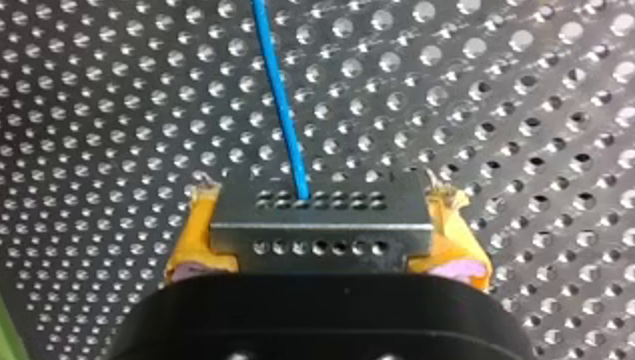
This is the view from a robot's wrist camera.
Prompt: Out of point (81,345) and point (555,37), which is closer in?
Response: point (555,37)

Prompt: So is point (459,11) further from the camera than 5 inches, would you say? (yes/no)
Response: yes

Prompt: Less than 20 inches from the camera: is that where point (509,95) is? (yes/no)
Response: yes

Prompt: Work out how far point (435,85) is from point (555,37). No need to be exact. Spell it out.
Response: two inches

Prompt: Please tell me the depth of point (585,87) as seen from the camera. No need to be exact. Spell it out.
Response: ten inches

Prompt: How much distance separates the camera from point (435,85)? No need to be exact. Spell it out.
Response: eleven inches

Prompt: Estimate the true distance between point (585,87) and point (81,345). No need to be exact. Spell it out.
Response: sixteen inches

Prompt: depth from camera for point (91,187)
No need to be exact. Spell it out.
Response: sixteen inches

